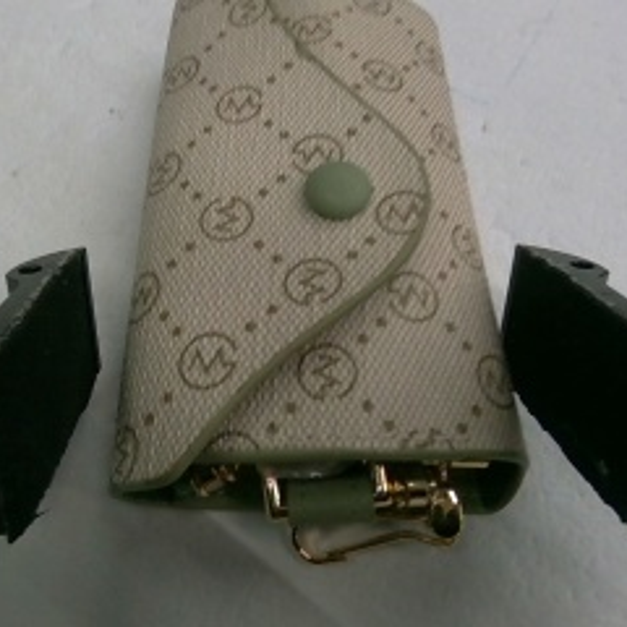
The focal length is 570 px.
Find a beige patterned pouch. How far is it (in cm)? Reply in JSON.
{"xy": [317, 390], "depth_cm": 7.7}
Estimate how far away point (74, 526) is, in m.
0.093
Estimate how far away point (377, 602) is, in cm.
9.0
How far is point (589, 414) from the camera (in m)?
0.079
